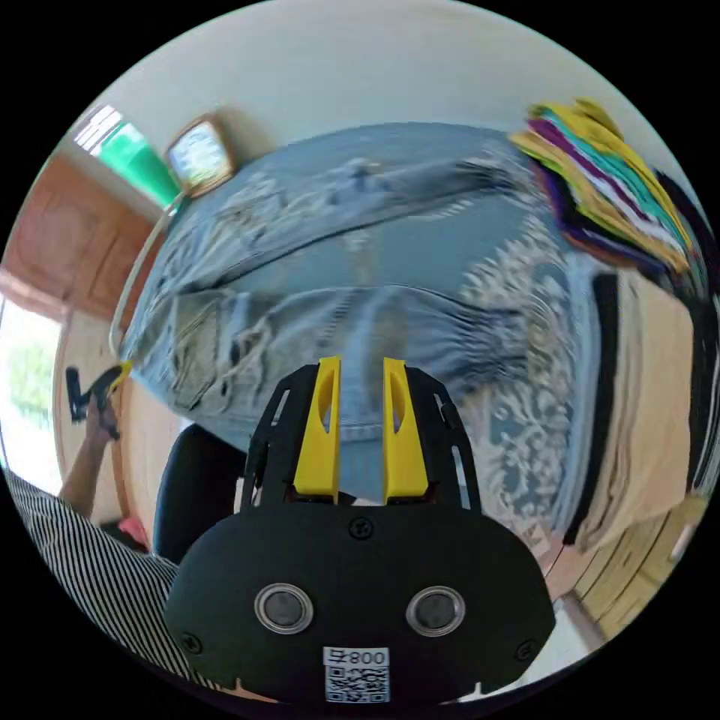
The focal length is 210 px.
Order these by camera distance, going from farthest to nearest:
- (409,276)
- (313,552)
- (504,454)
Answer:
(409,276) → (504,454) → (313,552)

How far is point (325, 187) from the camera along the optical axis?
41.6 centimetres

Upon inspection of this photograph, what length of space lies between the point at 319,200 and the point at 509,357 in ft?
1.695

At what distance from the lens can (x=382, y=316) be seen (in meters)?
0.314

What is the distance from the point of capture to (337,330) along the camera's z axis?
0.330 m

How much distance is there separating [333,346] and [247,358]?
0.176 metres

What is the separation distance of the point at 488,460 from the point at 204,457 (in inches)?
19.68

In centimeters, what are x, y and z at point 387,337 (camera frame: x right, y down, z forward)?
(4.5, -4.5, 30.5)

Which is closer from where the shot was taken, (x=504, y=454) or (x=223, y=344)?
(x=504, y=454)

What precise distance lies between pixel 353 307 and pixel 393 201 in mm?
250

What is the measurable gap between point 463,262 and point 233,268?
1.604 ft

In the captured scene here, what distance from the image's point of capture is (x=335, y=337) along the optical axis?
1.076 feet

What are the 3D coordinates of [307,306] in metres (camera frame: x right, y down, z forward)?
(-0.087, -0.109, 0.353)

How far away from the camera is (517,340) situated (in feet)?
0.827

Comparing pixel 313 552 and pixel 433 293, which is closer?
pixel 313 552

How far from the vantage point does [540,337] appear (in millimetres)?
241

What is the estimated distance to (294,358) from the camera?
13.46 inches

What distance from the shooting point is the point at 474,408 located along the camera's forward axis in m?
0.253

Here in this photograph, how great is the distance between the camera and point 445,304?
0.291 m

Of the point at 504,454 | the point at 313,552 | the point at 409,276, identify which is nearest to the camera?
the point at 313,552

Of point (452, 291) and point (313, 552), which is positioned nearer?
point (313, 552)

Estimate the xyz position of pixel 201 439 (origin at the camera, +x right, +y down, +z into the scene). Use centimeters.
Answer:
(-32.9, 15.0, 36.0)

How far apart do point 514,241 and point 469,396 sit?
29.9 centimetres
